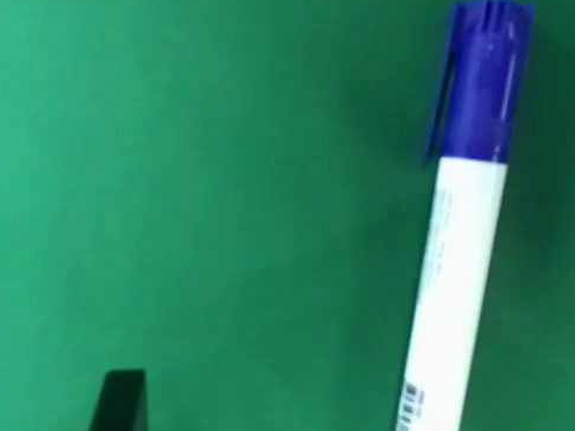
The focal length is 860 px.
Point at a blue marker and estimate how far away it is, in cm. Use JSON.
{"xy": [493, 21], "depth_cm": 20.0}
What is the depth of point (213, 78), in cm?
21.3
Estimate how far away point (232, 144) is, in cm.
21.5
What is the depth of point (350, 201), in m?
0.22
